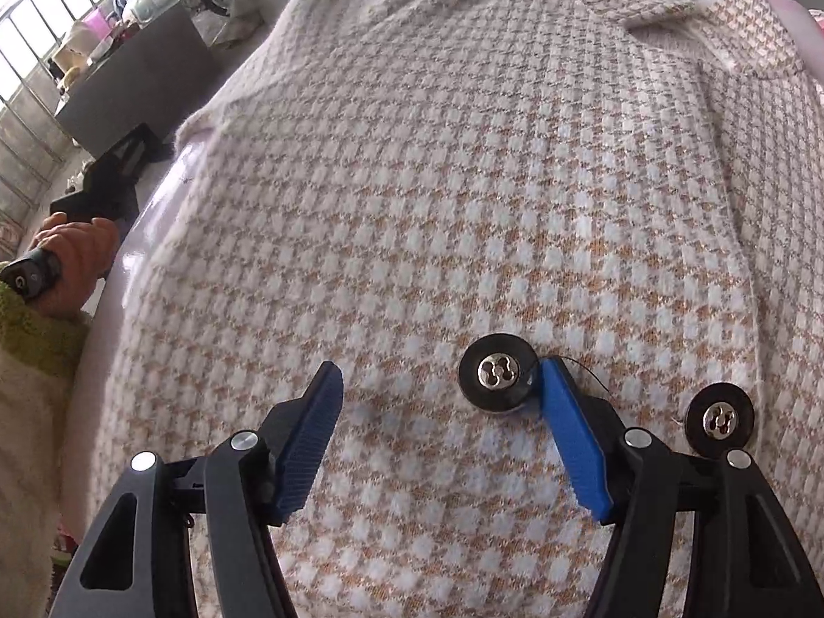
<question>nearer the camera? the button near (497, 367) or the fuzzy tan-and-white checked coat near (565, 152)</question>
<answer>button</answer>
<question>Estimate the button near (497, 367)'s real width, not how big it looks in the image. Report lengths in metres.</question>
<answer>0.026</answer>
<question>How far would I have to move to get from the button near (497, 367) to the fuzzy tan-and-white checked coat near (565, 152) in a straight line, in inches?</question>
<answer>3.9</answer>
